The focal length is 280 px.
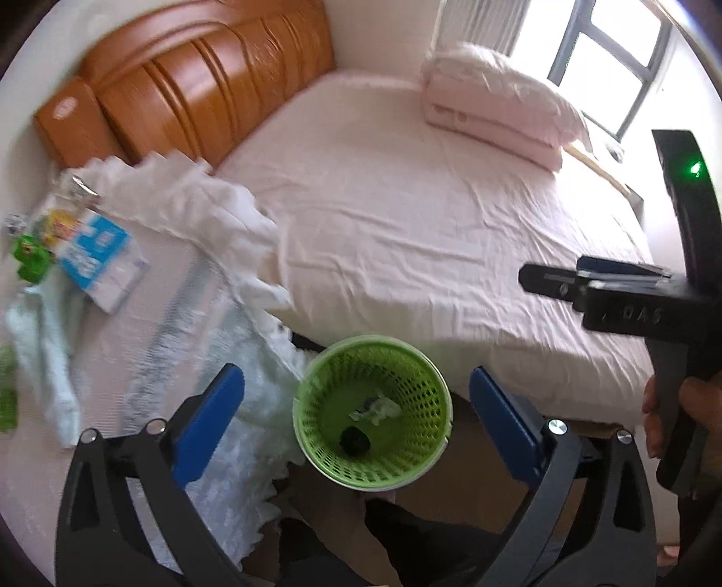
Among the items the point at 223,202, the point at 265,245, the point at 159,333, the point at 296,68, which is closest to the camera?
the point at 159,333

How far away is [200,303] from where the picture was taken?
0.729ft

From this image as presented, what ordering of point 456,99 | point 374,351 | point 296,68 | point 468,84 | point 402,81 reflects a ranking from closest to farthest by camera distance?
1. point 374,351
2. point 468,84
3. point 456,99
4. point 296,68
5. point 402,81

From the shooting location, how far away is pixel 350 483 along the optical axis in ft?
1.20

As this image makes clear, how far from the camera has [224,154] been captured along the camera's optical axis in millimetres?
721

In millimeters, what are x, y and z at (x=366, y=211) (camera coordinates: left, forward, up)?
(-27, 664, 204)

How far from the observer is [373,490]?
361 millimetres

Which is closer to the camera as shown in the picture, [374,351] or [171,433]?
[171,433]

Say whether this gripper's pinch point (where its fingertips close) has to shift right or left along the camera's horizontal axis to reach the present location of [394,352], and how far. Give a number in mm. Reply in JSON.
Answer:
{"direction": "right", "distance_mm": 70}

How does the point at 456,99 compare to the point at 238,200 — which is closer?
the point at 238,200

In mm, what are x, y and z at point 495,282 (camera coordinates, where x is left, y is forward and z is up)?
(-329, 597, 28)

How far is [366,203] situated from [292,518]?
3.306ft

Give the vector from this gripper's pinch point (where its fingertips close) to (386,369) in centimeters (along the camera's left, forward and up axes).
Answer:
(-6.6, 45.0, -12.6)

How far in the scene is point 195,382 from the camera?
221mm

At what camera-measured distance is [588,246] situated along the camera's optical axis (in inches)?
28.12

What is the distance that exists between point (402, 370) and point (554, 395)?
1.416ft

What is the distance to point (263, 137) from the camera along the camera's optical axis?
0.80 metres

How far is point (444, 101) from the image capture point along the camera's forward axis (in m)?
0.81

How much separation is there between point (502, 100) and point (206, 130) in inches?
38.57

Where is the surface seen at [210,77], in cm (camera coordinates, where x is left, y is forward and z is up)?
(40.8, 52.4, 61.0)

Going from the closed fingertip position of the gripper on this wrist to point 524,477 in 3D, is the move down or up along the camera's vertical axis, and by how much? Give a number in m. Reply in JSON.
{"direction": "down", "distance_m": 0.024}

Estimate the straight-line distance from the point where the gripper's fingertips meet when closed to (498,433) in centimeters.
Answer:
7.3

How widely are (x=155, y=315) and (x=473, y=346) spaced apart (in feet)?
1.74

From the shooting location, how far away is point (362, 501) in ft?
2.48

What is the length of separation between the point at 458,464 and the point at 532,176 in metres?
1.13

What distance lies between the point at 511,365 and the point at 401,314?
0.920 feet

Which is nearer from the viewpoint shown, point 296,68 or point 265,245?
point 265,245
